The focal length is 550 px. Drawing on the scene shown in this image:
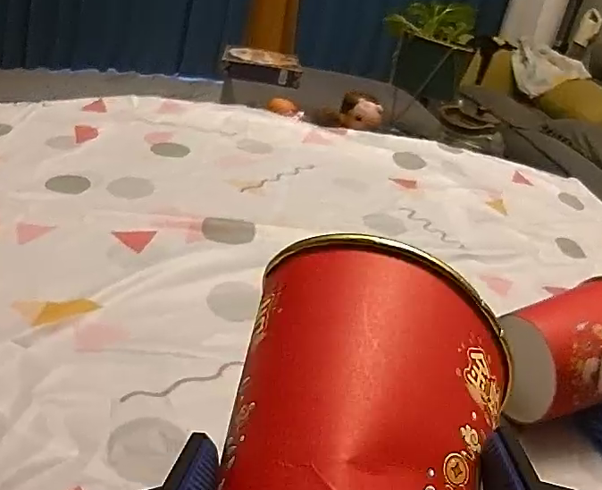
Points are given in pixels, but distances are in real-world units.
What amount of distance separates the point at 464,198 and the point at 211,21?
278.0 cm

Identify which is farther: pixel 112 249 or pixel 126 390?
pixel 112 249

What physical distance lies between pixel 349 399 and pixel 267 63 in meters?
1.633

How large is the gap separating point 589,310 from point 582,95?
7.993 ft

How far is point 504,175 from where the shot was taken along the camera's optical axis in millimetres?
542

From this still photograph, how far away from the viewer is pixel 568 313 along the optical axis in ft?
0.727

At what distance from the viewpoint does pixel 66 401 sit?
0.193 metres

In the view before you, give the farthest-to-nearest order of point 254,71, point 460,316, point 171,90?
point 171,90 > point 254,71 > point 460,316

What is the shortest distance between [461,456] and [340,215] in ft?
0.942

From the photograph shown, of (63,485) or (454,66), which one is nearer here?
(63,485)

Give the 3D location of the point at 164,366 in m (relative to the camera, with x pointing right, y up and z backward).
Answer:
(-0.058, -0.050, -0.222)

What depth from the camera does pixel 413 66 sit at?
1285 millimetres

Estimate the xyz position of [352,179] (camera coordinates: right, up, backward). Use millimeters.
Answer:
(41, 53, -438)

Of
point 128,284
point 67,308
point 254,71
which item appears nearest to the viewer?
point 67,308

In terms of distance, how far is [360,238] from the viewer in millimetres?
125

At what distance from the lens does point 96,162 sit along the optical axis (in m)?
0.379

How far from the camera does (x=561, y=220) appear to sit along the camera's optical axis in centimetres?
47.9

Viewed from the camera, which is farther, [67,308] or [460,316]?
[67,308]

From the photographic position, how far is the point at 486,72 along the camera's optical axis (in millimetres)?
2568

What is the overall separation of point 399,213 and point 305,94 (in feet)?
4.037

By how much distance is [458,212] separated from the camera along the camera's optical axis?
1.415 feet

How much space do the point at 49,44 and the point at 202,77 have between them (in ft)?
3.062

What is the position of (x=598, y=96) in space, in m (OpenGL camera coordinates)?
(1.360, 0.732, -2.202)
